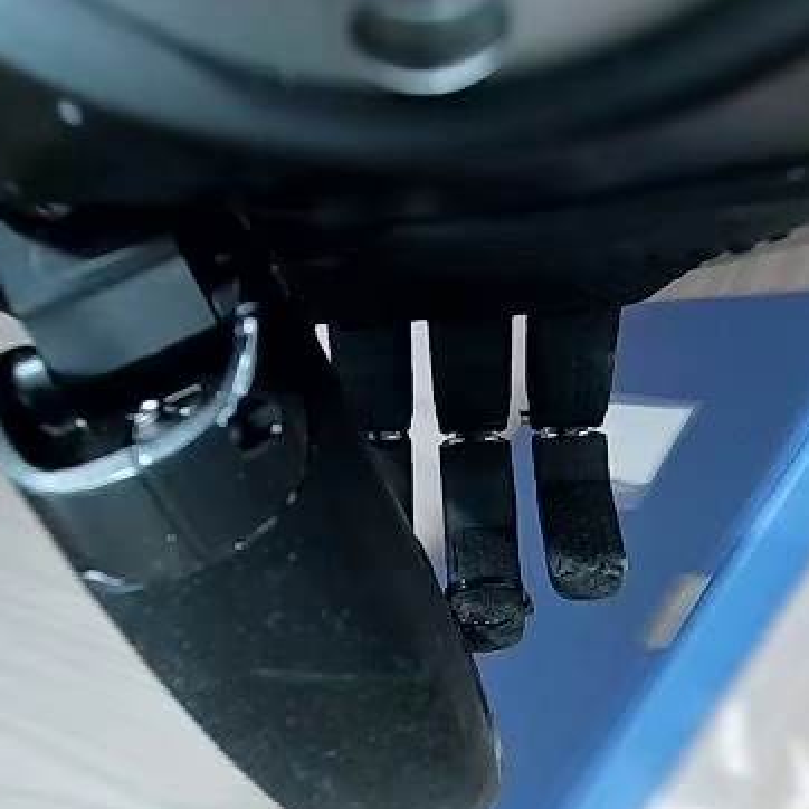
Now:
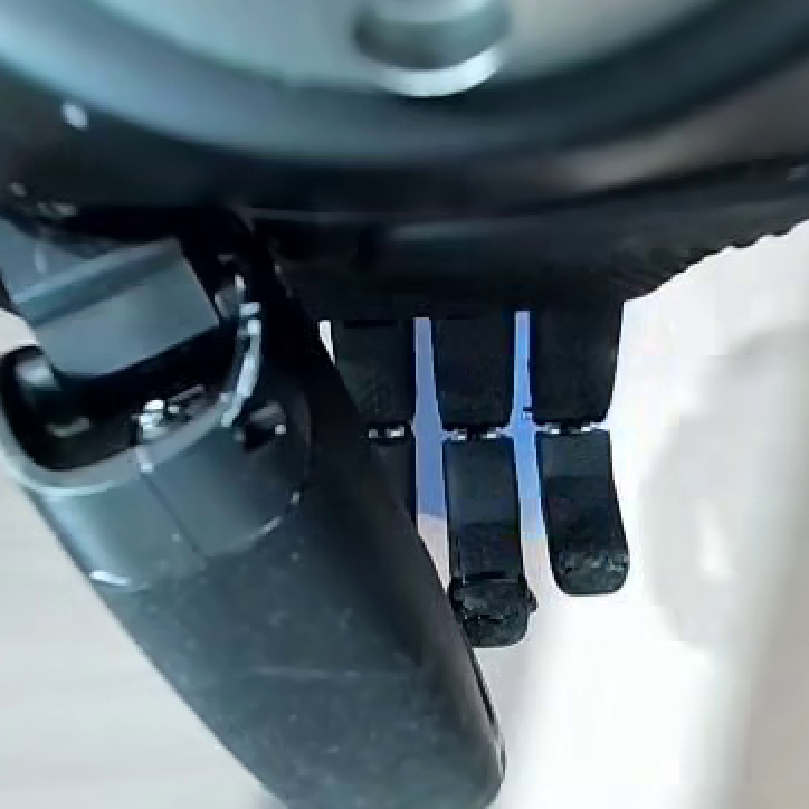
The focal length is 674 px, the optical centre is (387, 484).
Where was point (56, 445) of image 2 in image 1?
on the gripper
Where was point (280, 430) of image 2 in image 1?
on the gripper
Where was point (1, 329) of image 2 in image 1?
hidden
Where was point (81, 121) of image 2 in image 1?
on the gripper
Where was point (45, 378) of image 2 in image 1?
on the gripper
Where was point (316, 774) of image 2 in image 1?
on the gripper
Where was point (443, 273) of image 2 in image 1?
on the gripper
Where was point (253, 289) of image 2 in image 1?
on the gripper
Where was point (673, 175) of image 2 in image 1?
on the gripper
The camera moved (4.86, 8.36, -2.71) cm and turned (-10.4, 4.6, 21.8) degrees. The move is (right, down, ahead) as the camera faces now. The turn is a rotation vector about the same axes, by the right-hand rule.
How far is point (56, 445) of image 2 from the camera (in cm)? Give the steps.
In image 1: it moves with the camera, so can't triangulate
Estimated depth: about 5.8 cm
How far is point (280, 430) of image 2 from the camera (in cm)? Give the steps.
In image 1: it moves with the camera, so can't triangulate
Estimated depth: about 5.6 cm
